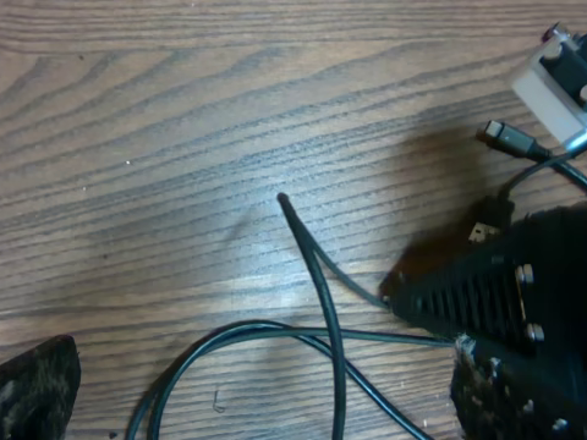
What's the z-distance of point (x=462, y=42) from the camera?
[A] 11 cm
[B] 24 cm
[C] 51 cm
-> [B] 24 cm
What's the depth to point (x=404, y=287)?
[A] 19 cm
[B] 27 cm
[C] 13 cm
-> [A] 19 cm
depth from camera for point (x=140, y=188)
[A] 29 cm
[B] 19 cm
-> [B] 19 cm
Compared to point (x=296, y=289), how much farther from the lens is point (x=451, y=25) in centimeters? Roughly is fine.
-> 4 cm.
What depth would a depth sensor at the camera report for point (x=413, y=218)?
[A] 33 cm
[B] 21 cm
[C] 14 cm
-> [B] 21 cm
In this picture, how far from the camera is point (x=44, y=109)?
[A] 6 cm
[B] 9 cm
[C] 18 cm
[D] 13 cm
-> [C] 18 cm
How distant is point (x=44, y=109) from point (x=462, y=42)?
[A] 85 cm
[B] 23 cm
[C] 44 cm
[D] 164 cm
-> [B] 23 cm
